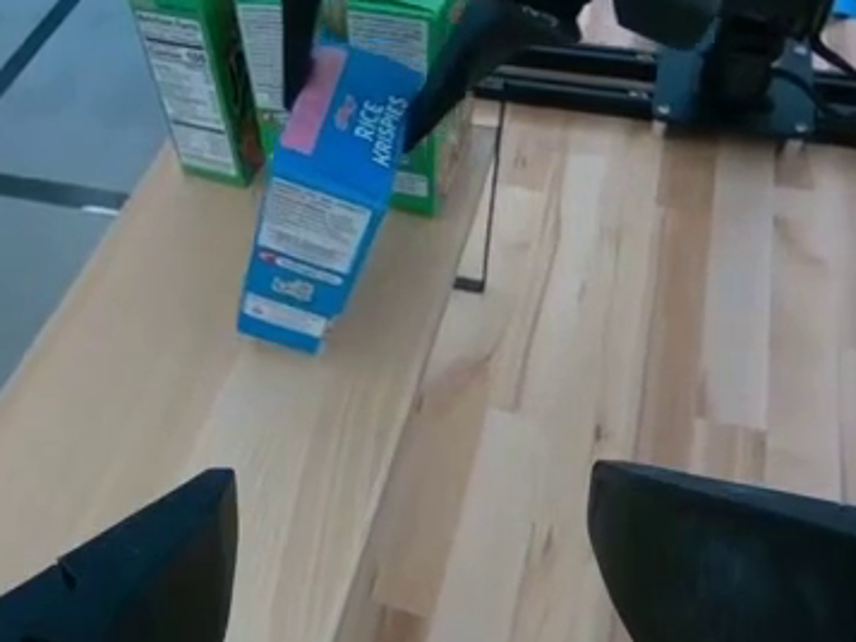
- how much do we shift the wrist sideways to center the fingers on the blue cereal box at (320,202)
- 0.7 inches to the left
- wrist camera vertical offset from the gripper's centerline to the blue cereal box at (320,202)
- 0.6 inches up
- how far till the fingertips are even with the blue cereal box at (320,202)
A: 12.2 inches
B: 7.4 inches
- B
